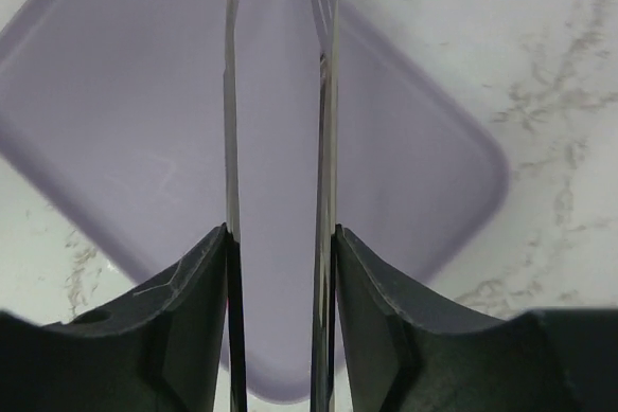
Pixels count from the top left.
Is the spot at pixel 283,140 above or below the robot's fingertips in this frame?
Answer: above
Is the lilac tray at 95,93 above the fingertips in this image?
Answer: yes
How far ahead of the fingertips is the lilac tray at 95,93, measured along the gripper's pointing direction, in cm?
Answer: ~14.0cm
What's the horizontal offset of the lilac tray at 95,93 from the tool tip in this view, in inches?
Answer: 4.8in to the left
